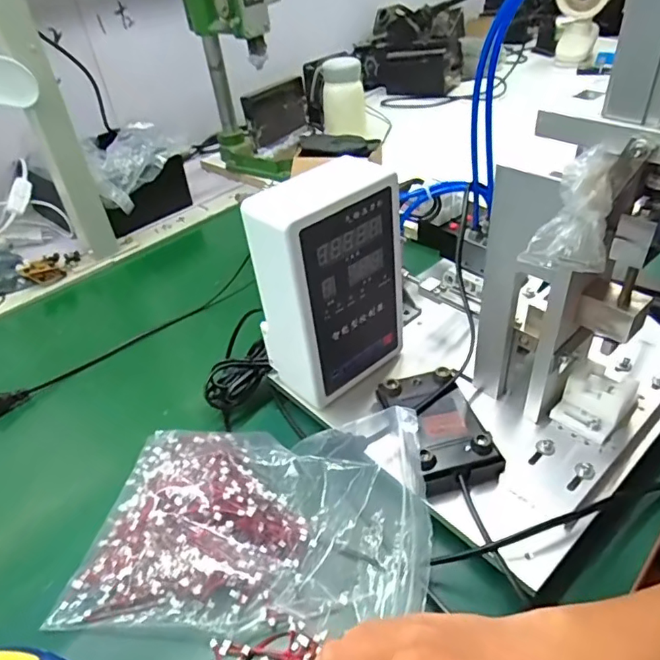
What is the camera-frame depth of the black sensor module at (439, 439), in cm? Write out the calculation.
Opposite edges: (411, 376), (470, 487)
True size parallel to the image plane ~ 9.7 cm
Size in pixels = sqrt((470 - 411)**2 + (487 - 376)**2) = 126 px
Focal length ~ 520 px
Depth = focal length * true size / size in pixels = 520 * 9.7 / 126 = 40.0 cm
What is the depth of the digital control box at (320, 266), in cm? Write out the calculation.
Opposite edges: (308, 170), (347, 391)
True size parallel to the image plane ~ 18.3 cm
Size in pixels = sqrt((347 - 308)**2 + (391 - 170)**2) = 224 px
Depth = focal length * true size / size in pixels = 520 * 18.3 / 224 = 42.5 cm
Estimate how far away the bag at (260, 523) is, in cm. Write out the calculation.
Opposite edges: (41, 625), (428, 585)
True size parallel to the image plane ~ 27.8 cm
Size in pixels = sqrt((428 - 41)**2 + (625 - 585)**2) = 389 px
Depth = focal length * true size / size in pixels = 520 * 27.8 / 389 = 37.2 cm
